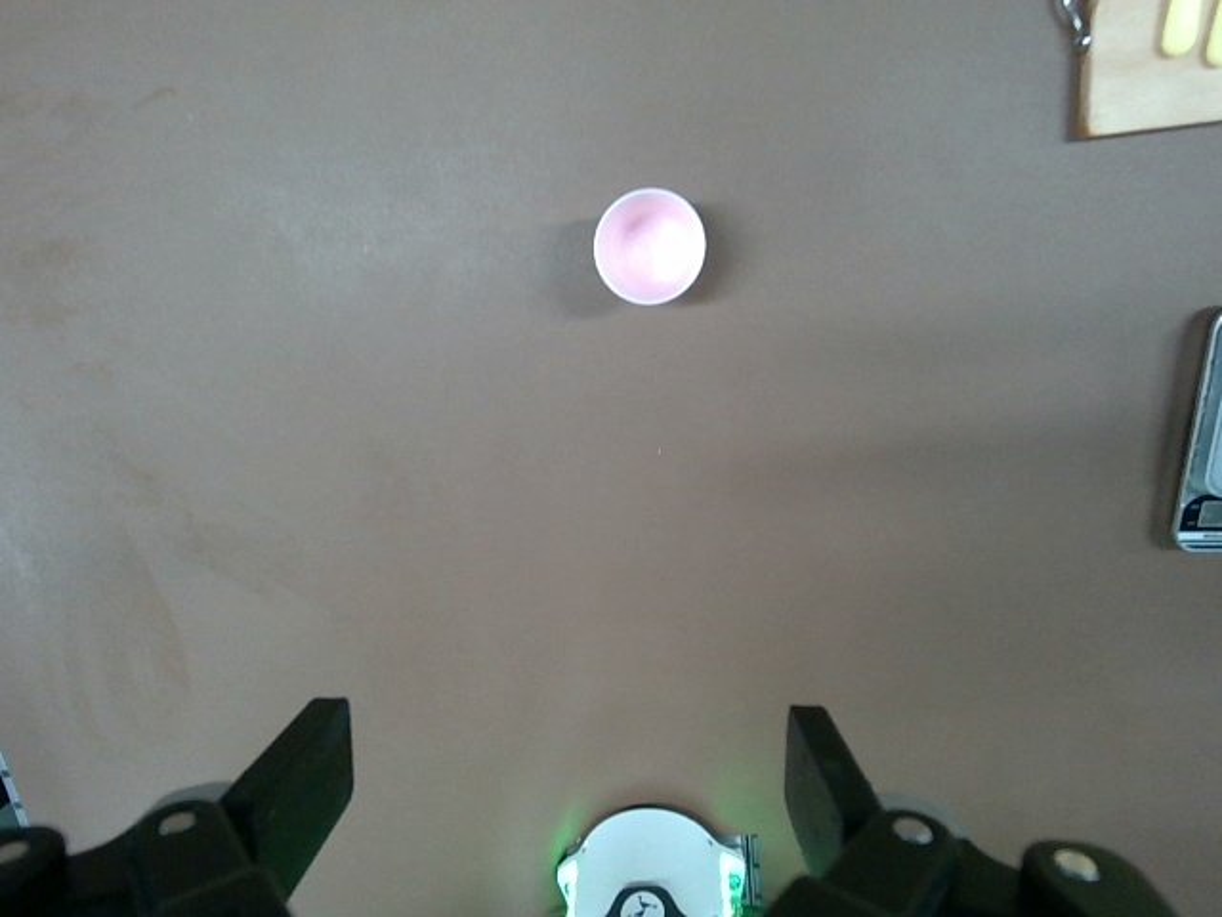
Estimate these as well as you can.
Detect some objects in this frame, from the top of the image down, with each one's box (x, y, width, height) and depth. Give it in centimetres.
- wooden cutting board: [1081, 0, 141, 138]; 53.0 cm
- pink cup: [594, 187, 112, 119]; 54.9 cm

